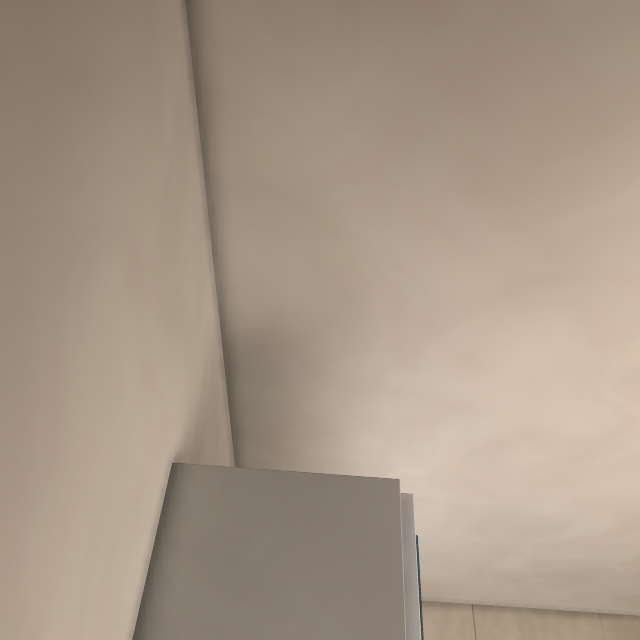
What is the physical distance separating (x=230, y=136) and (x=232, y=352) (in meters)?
0.568

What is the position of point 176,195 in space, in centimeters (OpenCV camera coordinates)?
(-19.4, -16.9, 81.0)

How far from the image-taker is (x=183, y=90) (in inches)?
31.67

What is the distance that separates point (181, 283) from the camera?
88.3cm

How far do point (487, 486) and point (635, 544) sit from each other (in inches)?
29.26

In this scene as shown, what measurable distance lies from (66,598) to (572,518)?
1.856 metres

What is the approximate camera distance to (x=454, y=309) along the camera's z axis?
1215mm

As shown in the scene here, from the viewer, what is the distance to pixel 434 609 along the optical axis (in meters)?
2.774

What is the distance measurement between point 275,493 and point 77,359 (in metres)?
0.468

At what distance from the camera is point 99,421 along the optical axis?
0.572 metres

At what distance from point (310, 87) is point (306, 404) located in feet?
2.819

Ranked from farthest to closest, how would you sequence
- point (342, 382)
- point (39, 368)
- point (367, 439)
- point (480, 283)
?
point (367, 439)
point (342, 382)
point (480, 283)
point (39, 368)

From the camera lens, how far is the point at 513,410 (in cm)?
149.6

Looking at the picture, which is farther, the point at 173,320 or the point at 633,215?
the point at 633,215

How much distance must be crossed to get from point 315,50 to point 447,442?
113.6 cm

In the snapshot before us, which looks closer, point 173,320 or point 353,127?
point 173,320

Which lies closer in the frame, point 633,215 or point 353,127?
point 353,127

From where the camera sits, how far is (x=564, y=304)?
1188mm

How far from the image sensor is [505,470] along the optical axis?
1.747 meters

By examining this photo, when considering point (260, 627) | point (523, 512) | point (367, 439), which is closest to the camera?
point (260, 627)

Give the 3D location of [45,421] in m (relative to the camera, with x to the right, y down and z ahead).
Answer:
(-0.208, 0.077, 0.452)

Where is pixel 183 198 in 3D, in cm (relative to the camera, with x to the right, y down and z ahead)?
(-19.5, -17.3, 85.3)

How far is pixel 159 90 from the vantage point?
690mm
